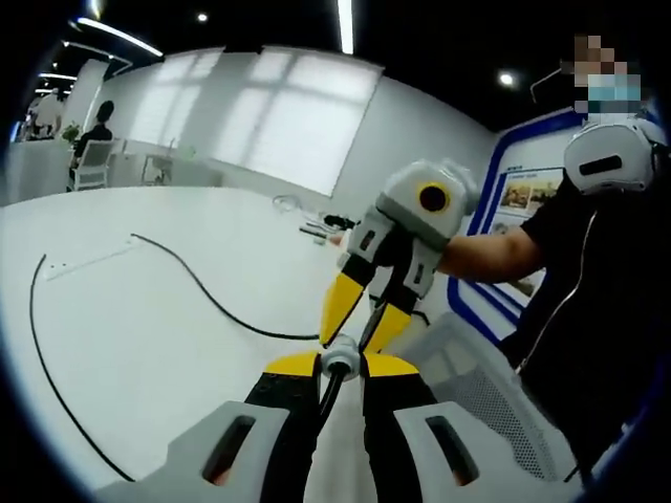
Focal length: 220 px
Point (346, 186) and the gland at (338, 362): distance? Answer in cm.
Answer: 246.4 cm
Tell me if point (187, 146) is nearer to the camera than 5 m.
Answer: Yes
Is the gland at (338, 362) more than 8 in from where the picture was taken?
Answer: No
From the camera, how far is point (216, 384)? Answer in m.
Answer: 0.201 m
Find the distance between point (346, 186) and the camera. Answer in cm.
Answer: 243.1 cm
